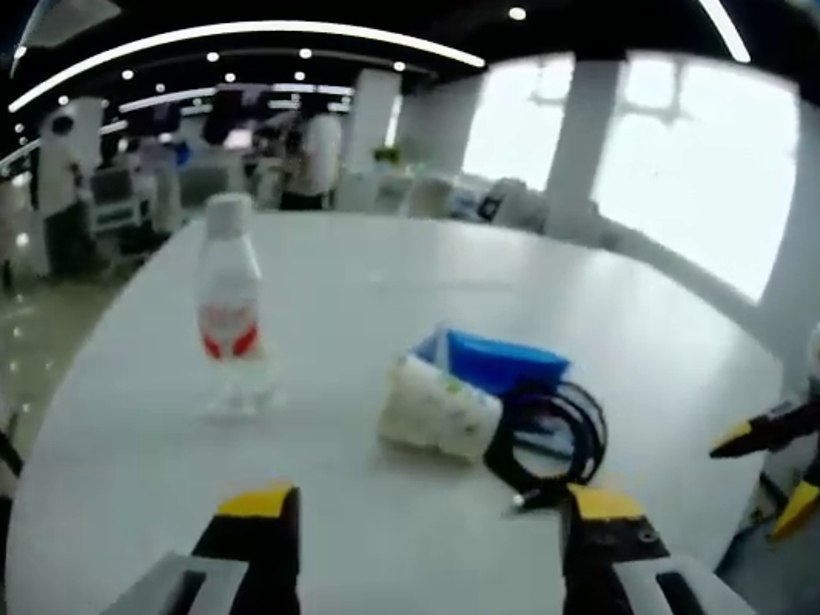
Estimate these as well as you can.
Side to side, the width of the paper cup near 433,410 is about 0.053 metres.
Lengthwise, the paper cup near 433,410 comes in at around 0.080 metres.
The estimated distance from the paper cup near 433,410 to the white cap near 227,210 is 0.191 metres.
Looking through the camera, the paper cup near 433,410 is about 0.220 metres away.
